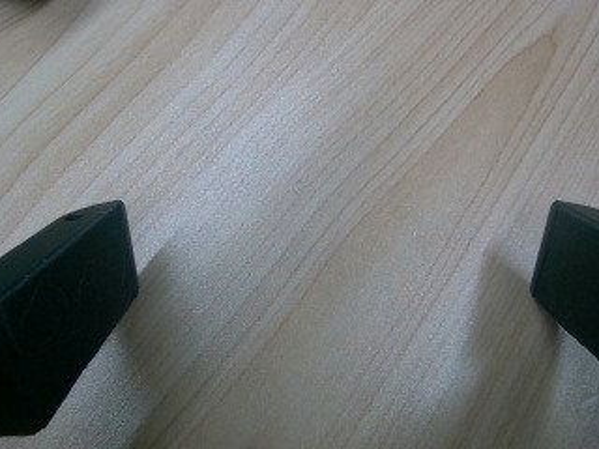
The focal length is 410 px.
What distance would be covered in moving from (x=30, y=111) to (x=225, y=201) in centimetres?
6.4

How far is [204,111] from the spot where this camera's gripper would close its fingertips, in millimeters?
55

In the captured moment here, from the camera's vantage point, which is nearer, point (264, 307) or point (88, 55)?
point (264, 307)

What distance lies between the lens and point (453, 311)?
0.093m

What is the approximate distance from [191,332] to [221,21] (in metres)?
0.095

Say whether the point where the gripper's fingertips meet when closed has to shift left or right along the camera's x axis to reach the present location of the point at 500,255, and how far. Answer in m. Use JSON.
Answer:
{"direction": "right", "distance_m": 0.037}

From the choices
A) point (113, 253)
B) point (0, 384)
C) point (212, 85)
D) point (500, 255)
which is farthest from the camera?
point (212, 85)

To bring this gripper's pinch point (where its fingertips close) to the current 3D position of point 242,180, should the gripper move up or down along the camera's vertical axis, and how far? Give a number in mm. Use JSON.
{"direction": "up", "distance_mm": 19}

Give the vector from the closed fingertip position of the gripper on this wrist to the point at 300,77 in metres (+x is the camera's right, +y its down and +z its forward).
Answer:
(-0.011, -0.051, 0.006)

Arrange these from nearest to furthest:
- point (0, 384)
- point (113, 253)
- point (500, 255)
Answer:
point (0, 384) < point (113, 253) < point (500, 255)

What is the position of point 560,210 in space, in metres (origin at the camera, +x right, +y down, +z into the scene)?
(0.051, -0.003, 0.077)

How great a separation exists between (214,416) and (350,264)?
4.5cm

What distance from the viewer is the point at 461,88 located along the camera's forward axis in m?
0.117

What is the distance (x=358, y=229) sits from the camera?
10.1 centimetres

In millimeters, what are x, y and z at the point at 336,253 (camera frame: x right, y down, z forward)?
(9, 7, 99)

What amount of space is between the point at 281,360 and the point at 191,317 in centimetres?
2.3

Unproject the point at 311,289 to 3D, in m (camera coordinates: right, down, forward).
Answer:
(0.003, 0.015, 0.096)

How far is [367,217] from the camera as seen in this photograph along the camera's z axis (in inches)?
4.01

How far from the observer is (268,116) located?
0.114 metres

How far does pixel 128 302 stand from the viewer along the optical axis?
0.288ft

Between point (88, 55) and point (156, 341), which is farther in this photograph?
point (88, 55)

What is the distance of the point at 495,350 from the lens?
3.53 inches

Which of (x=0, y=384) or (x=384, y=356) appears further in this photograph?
(x=384, y=356)

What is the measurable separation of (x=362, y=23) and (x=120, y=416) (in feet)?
0.413

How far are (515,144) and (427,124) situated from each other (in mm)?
24

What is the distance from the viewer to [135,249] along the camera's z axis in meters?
0.100

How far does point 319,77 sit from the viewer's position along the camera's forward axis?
0.119 m
